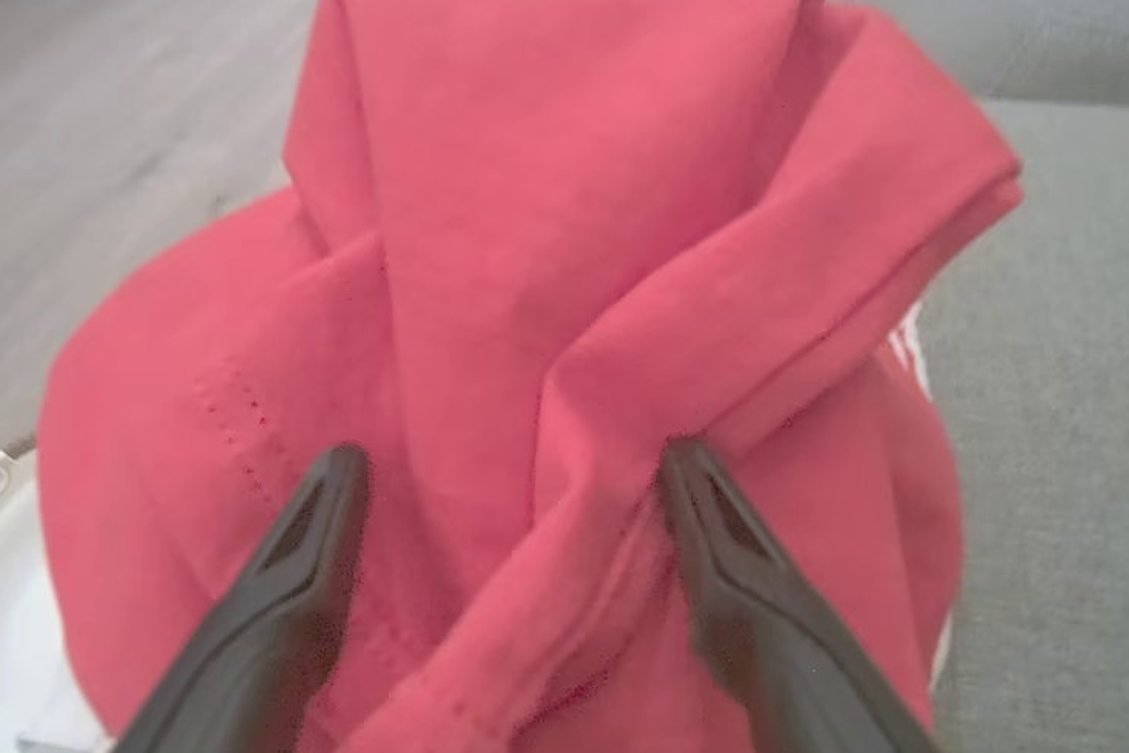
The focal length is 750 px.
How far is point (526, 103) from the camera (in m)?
0.105
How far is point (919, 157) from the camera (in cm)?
10.0
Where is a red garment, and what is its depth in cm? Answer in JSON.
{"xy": [644, 168], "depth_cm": 10.0}
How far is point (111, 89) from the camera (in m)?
1.234
